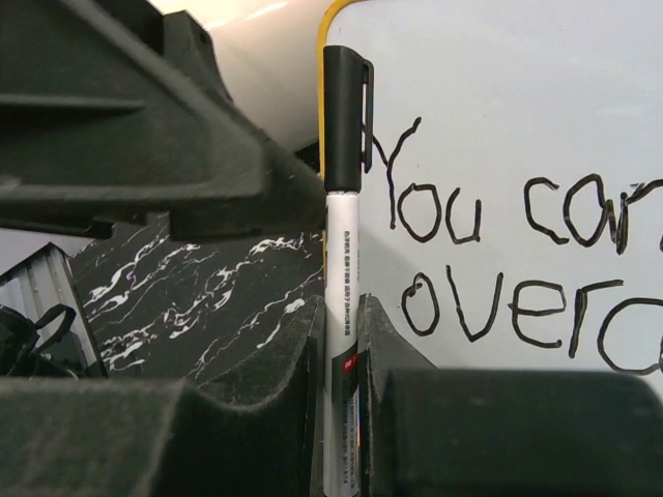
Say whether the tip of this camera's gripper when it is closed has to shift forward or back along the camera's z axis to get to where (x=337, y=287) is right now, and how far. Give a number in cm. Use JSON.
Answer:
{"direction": "back", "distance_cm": 1.9}

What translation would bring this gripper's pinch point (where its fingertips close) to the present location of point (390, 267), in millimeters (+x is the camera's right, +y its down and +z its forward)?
(30, -8, 110)

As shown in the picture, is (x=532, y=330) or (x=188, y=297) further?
(x=188, y=297)

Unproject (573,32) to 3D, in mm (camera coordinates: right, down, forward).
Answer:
(105, -94, 187)

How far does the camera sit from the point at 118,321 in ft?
1.718

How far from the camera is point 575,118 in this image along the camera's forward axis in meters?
0.193

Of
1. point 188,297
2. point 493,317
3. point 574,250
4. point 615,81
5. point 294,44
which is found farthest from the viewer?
point 188,297

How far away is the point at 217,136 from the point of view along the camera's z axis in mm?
103

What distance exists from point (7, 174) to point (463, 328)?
20.9 cm

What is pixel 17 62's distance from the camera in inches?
4.49

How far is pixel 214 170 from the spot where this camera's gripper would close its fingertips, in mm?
66

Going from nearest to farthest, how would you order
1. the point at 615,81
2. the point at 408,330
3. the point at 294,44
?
the point at 615,81 < the point at 408,330 < the point at 294,44

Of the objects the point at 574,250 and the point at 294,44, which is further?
the point at 294,44

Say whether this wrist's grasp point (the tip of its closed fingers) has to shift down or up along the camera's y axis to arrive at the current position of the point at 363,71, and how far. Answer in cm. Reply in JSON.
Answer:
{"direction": "up", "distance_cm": 7.1}

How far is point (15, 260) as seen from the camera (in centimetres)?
67.4

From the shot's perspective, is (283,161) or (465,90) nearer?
(283,161)

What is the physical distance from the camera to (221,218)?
17.7cm

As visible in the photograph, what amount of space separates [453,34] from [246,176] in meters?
0.162

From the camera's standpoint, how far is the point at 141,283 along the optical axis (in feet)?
1.826

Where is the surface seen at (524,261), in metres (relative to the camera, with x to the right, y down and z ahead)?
(0.097, 0.006, 0.219)

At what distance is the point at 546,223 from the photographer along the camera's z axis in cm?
20.9

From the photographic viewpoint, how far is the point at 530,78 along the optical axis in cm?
20.0

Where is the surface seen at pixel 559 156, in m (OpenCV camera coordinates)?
(0.106, -0.043, 0.200)

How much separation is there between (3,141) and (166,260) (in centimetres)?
47.3

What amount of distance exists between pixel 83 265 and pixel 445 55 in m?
0.580

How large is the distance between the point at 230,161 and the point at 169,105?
20 mm

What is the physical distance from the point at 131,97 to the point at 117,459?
0.096m
